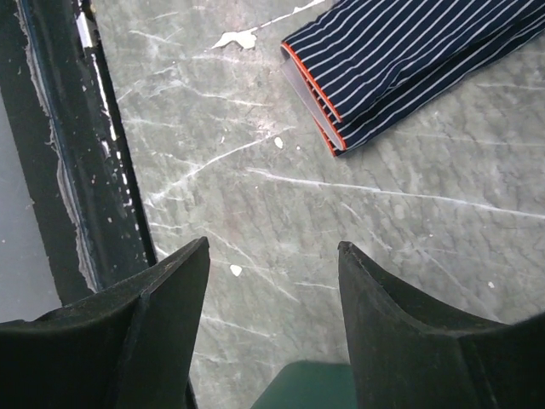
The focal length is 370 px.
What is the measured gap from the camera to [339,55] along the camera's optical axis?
22.0cm

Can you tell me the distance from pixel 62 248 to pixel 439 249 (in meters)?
0.332

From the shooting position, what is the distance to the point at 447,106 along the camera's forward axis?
0.229 m

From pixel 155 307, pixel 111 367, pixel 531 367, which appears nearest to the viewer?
pixel 531 367

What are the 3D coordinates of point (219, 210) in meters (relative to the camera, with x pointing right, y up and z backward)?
(-0.042, -0.004, -0.297)

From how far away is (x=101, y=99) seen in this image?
0.325 metres

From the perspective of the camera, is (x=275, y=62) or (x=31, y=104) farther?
(x=31, y=104)

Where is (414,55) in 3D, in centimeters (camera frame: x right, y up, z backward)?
(8.4, 8.8, -21.4)

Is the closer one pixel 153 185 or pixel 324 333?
pixel 324 333

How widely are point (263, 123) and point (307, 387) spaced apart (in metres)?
0.187

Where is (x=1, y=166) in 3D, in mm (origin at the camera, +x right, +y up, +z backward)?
(-271, 38, -375)

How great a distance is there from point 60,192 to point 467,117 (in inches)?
13.55

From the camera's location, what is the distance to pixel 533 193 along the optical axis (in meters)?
0.218

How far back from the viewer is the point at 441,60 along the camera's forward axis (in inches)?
8.33

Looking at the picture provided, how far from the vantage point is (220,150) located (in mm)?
290

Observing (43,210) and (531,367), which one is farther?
(43,210)

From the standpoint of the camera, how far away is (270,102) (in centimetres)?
27.1

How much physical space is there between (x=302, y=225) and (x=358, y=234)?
41 mm

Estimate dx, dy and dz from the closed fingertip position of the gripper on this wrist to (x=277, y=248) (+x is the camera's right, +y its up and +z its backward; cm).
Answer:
(0.4, -1.5, -13.4)

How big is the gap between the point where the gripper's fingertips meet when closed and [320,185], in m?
0.125

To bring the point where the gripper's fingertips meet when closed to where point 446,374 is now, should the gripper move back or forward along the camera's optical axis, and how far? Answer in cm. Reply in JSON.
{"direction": "back", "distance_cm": 9.7}

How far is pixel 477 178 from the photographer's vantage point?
0.228 m

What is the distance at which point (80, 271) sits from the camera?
0.350 m

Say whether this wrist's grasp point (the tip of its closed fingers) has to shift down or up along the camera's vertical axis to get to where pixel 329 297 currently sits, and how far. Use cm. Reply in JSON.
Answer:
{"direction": "down", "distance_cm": 5.1}

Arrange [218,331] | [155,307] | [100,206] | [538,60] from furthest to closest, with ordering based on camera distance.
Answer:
1. [100,206]
2. [218,331]
3. [538,60]
4. [155,307]

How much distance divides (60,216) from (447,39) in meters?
0.351

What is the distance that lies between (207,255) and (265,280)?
0.475 feet
